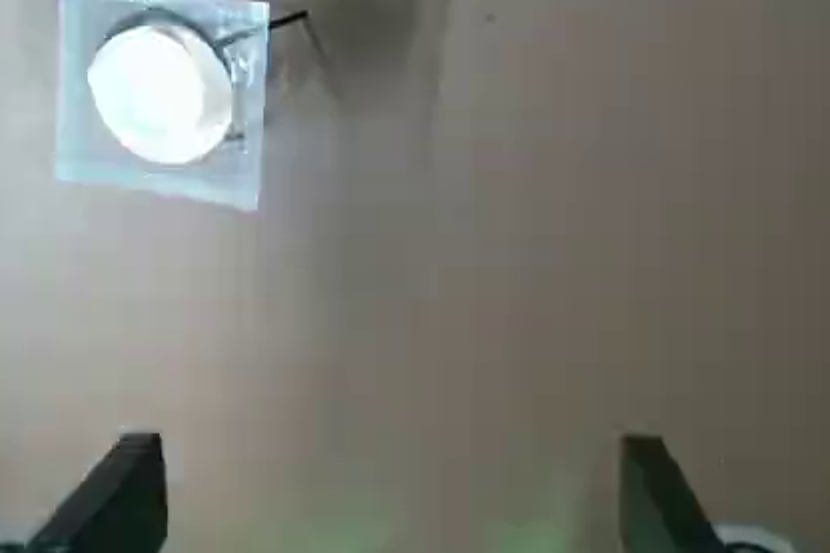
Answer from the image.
Q1. Along the tool's pointing axis, how far past the tip is the point @ (162, 90), in millimetres? Format: JSON
A1. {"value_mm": 302}

Q2. Up or down from the gripper's aim in the wrist cam: how far to the point @ (162, 90), in millimetres? Format: JSON Positive means down.
A2. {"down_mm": -68}

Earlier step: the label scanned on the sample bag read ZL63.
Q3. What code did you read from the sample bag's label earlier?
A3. The label on the sample bag read ZL63.

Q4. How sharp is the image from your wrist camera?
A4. Rather blurry and soft

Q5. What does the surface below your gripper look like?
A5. Plain, smooth, greyish-brown

Q6. Determine the left-right offset of the point @ (162, 90) from the fingertips. (Unit: millimetres) Format: JSON Positive means right.
A6. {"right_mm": -155}

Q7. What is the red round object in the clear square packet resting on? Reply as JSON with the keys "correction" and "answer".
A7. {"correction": "The round object is white, not red", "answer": "a plain greyish-brown surface"}

